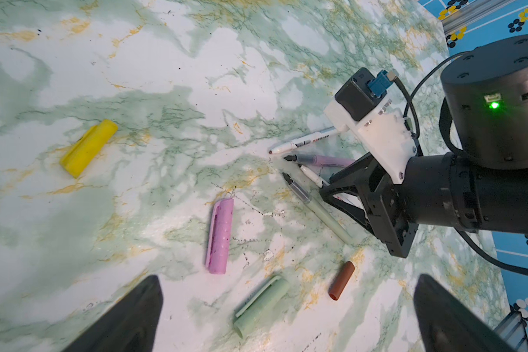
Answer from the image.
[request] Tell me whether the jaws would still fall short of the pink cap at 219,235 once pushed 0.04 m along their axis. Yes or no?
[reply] Yes.
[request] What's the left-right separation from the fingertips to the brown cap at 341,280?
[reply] 0.066 m right to line up with the brown cap at 341,280.
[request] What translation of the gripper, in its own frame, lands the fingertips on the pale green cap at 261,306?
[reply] Go 0.018 m left, 0.133 m down and 0.079 m forward.
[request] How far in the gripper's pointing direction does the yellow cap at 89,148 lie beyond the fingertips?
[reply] Around 0.095 m to go.
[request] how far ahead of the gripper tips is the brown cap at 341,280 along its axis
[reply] Something like 0.131 m.
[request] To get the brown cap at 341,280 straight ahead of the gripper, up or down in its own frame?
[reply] In the tool frame, pointing straight at the brown cap at 341,280 requires the gripper to move down.
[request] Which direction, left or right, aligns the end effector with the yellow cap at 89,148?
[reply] Left!
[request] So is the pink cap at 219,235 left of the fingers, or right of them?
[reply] Left, that's it.
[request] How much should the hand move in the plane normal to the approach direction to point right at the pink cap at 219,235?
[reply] To center the pink cap at 219,235 on the tool axis, the gripper moves 0.053 m left and 0.076 m down.
